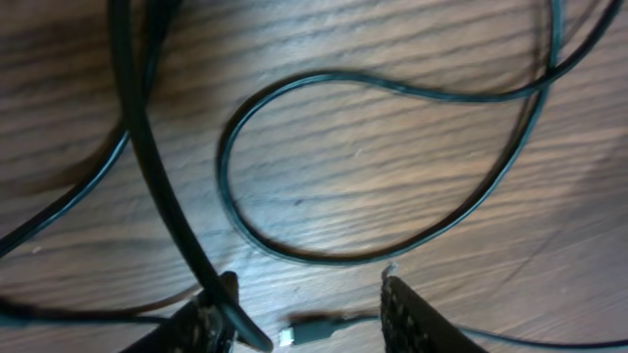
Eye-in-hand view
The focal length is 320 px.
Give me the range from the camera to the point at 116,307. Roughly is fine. Around 145 millimetres.
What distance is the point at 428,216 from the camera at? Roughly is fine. Around 176 millimetres.
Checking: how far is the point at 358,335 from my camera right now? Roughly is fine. Around 206 millimetres.
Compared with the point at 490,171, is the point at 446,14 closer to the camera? Yes.
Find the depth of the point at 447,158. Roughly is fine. Around 162 millimetres.
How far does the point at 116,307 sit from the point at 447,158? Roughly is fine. Around 174 millimetres.
